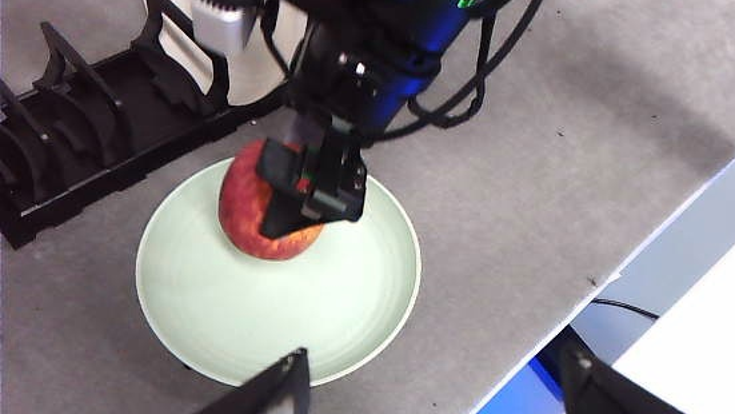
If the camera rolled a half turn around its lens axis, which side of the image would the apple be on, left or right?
Right
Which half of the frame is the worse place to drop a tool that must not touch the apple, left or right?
Left
